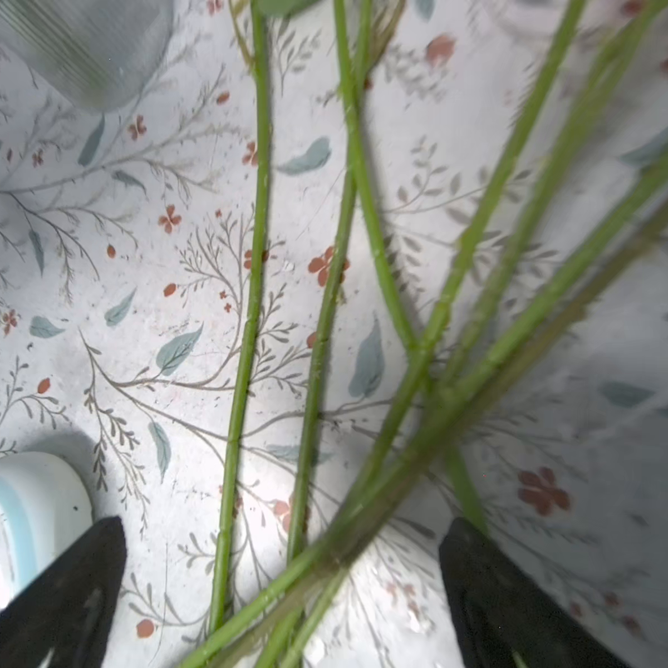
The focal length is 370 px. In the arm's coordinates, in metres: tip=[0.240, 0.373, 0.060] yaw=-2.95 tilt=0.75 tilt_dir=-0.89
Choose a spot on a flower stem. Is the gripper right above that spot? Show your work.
Flower stem: at (260, 70)
Going straight down, the gripper lands at: (339, 489)
Error right in the image ~ -0.032 m
Error up in the image ~ 0.180 m
Image right, in the arm's axes = (cos(yaw), sin(yaw)) = (cos(-2.95), sin(-2.95)) = (-0.982, -0.190)
Image up, in the arm's axes = (-sin(yaw), cos(yaw)) = (0.190, -0.982)
Move = error right * image right + error up * image up = -0.032 * (-0.982, -0.190) + 0.180 * (0.190, -0.982) = (0.066, -0.171) m
Target = tip + move = (0.240, 0.373) + (0.066, -0.171) = (0.306, 0.202) m
Distance to move = sqrt(0.066**2 + (-0.171)**2) = 0.183 m
Lined up (within 0.02 m)? 0.183 >= 0.02, so no
